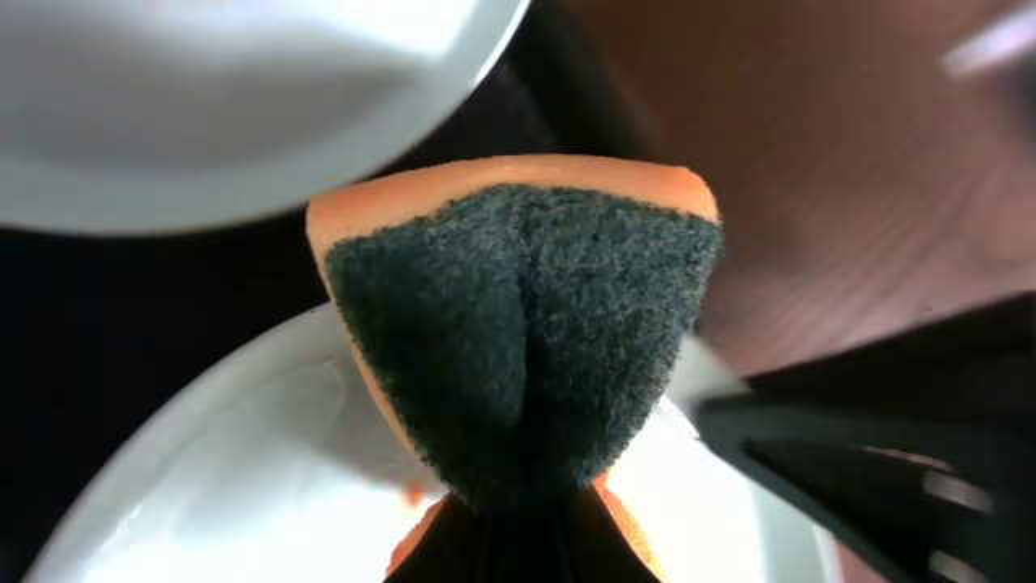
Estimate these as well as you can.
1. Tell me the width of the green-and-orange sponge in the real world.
47 millimeters.
